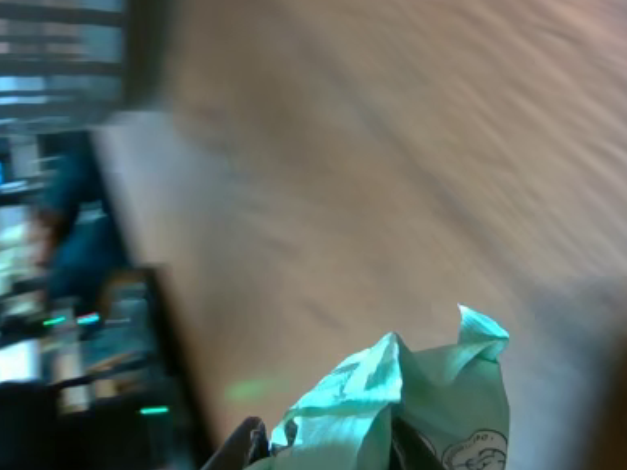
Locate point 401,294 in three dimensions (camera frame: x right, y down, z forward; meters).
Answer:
(0.032, 0.022, 0.189)

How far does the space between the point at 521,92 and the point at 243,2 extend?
0.196 metres

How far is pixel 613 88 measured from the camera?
11.8 cm

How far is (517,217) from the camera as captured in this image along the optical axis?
0.143 m

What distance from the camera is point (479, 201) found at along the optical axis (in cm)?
15.4

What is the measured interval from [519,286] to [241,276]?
20.4 centimetres

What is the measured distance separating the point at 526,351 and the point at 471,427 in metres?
0.056

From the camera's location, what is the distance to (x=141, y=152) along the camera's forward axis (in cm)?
52.1

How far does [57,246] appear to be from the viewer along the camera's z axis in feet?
5.845

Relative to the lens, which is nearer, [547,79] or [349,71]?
[547,79]

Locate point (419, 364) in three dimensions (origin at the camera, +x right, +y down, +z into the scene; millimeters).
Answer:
(20, 24, 97)

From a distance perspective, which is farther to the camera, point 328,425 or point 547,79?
point 547,79

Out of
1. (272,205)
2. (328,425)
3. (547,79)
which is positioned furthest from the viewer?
(272,205)

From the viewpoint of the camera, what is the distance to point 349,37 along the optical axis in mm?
205

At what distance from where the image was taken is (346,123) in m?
0.211

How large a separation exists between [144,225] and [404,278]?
402 mm

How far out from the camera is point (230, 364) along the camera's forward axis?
0.348m

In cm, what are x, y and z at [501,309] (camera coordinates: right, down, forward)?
(5.4, 2.2, 15.0)

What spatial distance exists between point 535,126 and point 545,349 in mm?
59

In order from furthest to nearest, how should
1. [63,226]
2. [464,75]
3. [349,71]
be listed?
1. [63,226]
2. [349,71]
3. [464,75]

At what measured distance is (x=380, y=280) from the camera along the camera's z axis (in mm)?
199

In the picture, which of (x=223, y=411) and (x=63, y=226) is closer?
(x=223, y=411)

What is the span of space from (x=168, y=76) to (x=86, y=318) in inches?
58.43
